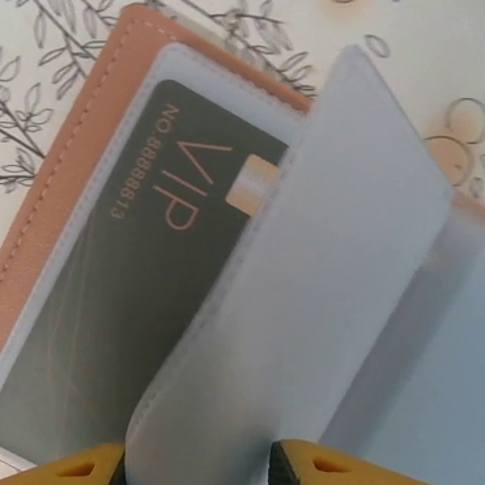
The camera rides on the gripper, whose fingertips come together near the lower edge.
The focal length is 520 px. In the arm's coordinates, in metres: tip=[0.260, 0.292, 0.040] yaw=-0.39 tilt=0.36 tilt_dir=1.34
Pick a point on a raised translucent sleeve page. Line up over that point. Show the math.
Raised translucent sleeve page: at (317, 281)
Going straight down, the gripper lands at: (203, 467)
Gap right in the image ≈ 0.020 m
Gap up in the image ≈ 0.034 m
Image right, in the arm's axes = (cos(yaw), sin(yaw)) = (cos(-0.39), sin(-0.39)) = (0.925, -0.380)
Image up, in the arm's axes = (-sin(yaw), cos(yaw)) = (0.380, 0.925)
Move = gap right * image right + gap up * image up = 0.020 * (0.925, -0.380) + 0.034 * (0.380, 0.925) = (0.031, 0.024) m
New position = tip + move = (0.260, 0.292) + (0.031, 0.024) = (0.291, 0.316) m
Length of the move = sqrt(0.031^2 + 0.024^2) = 0.039 m
Lined up already (within 0.02 m)? 0.039 >= 0.02, so no
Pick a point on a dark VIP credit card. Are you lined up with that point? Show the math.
Dark VIP credit card: at (133, 281)
Going straight down, the gripper lands at: (203, 467)
Gap right in the image ≈ -0.014 m
Gap up in the image ≈ 0.032 m
Image right, in the arm's axes = (cos(yaw), sin(yaw)) = (cos(-0.39), sin(-0.39)) = (0.925, -0.380)
Image up, in the arm's axes = (-sin(yaw), cos(yaw)) = (0.380, 0.925)
Move = gap right * image right + gap up * image up = -0.014 * (0.925, -0.380) + 0.032 * (0.380, 0.925) = (-0.001, 0.035) m
New position = tip + move = (0.260, 0.292) + (-0.001, 0.035) = (0.259, 0.327) m
Length of the move = sqrt((-0.001)^2 + 0.035^2) = 0.035 m
Lined up (within 0.02 m)? 0.035 >= 0.02, so no
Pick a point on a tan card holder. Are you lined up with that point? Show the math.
Tan card holder: at (42, 229)
Going straight down, the gripper lands at: (203, 467)
Gap right in the image ≈ -0.036 m
Gap up in the image ≈ 0.043 m
Image right, in the arm's axes = (cos(yaw), sin(yaw)) = (cos(-0.39), sin(-0.39)) = (0.925, -0.380)
Image up, in the arm's axes = (-sin(yaw), cos(yaw)) = (0.380, 0.925)
Move = gap right * image right + gap up * image up = -0.036 * (0.925, -0.380) + 0.043 * (0.380, 0.925) = (-0.017, 0.053) m
New position = tip + move = (0.260, 0.292) + (-0.017, 0.053) = (0.243, 0.345) m
Length of the move = sqrt((-0.017)^2 + 0.053^2) = 0.056 m
Lined up (within 0.02 m)? 0.056 >= 0.02, so no
